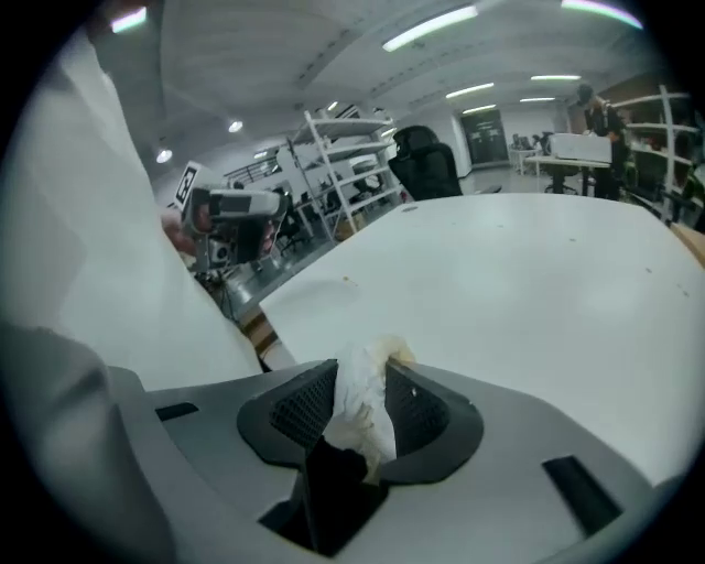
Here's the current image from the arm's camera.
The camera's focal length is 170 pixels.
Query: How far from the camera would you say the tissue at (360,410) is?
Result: about 9 cm
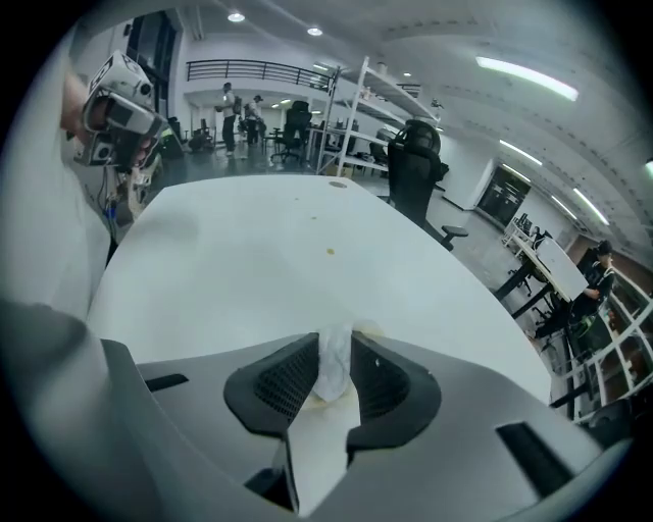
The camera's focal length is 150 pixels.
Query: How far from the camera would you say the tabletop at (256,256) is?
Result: about 18 cm
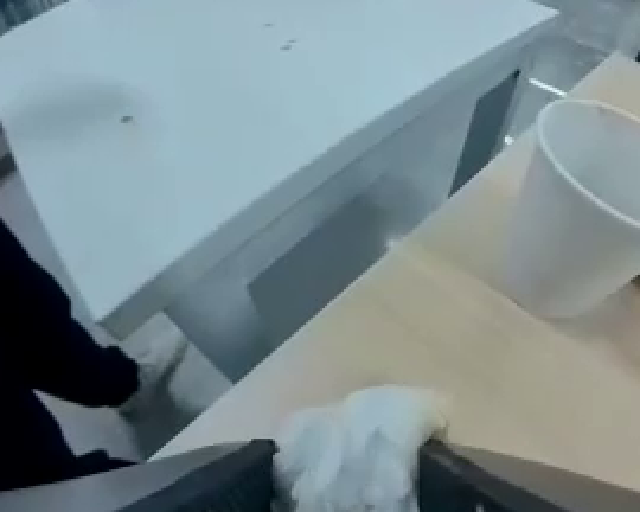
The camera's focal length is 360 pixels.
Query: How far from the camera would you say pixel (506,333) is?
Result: about 14 cm
